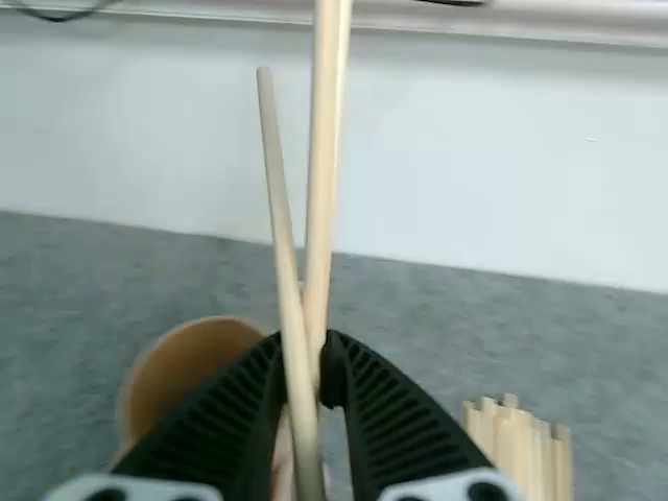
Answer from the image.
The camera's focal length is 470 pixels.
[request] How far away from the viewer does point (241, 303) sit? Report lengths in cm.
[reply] 45.1
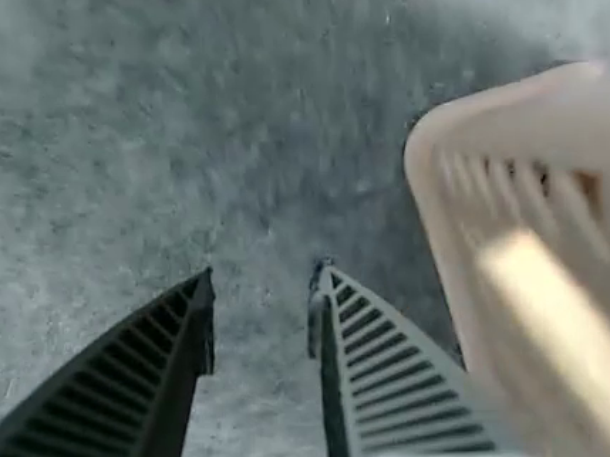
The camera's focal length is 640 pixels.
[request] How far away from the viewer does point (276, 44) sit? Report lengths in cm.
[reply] 19.3
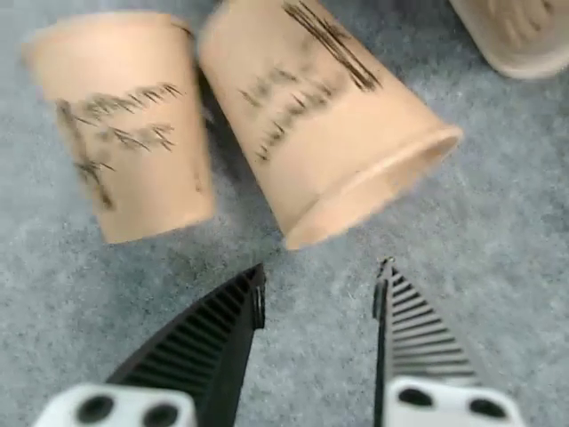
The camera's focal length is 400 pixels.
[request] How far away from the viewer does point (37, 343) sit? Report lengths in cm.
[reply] 26.3
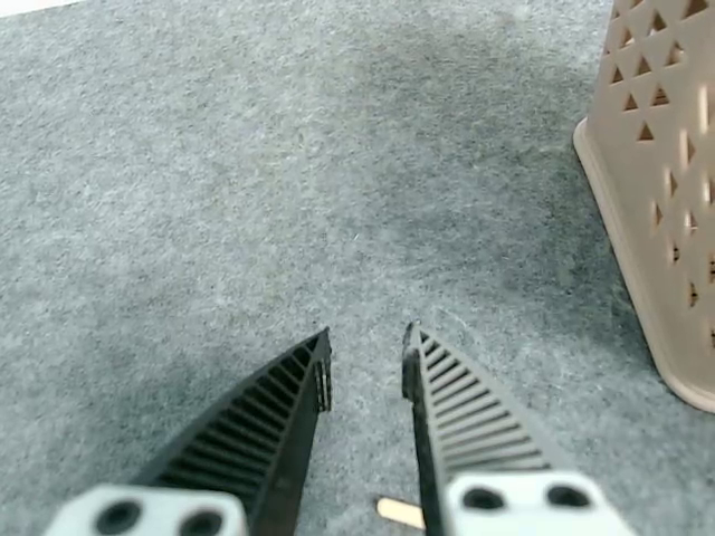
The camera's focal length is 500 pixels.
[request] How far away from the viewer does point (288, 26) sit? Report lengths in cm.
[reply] 32.2
